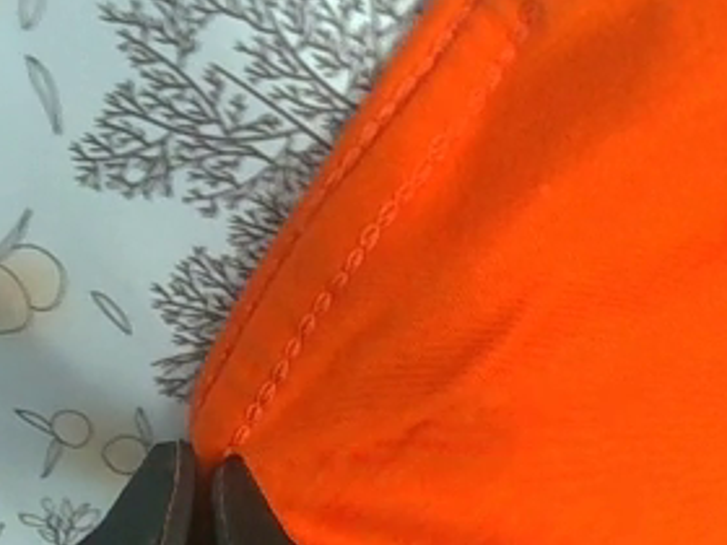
> Tell me how far into the scene the point at 359,312 sits, measured from the camera. Use centimeters. Round it.
14
> how far away is the point at 206,375 from the camera in this shot
Use centimeters. Round it.
14
> Let me know the depth of the point at 421,58. Use centimeters. Round it.
13
